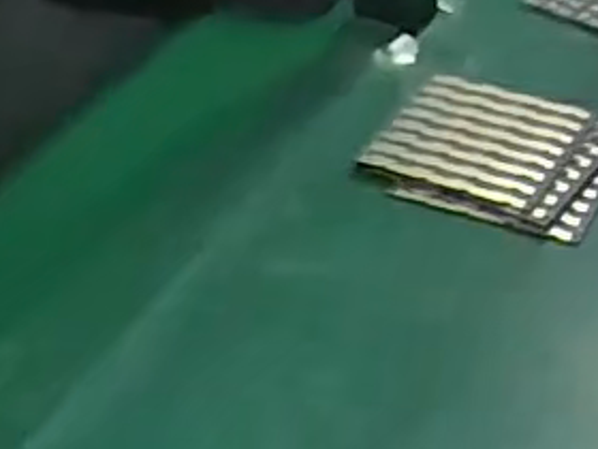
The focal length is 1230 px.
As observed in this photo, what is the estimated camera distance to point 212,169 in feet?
2.244

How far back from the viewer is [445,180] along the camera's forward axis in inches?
25.91

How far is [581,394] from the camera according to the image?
21.08 inches

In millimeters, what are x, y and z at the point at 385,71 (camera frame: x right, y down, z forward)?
(52, -93, 745)

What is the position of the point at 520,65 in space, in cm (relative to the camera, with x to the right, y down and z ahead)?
(13.2, -9.5, 73.4)

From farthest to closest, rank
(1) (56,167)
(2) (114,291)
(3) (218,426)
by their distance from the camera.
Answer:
1. (1) (56,167)
2. (2) (114,291)
3. (3) (218,426)

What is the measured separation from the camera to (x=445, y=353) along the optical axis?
1.866 ft

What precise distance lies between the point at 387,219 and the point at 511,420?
0.487 ft

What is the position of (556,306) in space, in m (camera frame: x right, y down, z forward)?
(0.122, 0.039, 0.585)

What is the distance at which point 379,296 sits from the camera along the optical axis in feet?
1.973

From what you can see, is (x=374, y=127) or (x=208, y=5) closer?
(x=374, y=127)

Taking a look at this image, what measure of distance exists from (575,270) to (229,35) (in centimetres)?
29.6

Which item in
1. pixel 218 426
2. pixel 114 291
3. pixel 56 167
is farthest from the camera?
pixel 56 167

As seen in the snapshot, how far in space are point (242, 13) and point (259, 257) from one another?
239 millimetres

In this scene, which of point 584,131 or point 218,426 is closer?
point 218,426

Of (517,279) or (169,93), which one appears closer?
(517,279)

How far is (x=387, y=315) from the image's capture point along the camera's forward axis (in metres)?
0.592

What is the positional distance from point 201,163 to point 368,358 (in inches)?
6.84

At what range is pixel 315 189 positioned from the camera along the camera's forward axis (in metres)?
0.663

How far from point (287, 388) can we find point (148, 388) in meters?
0.066

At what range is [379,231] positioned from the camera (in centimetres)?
63.5

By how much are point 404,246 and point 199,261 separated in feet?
0.344

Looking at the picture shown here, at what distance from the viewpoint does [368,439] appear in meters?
0.536
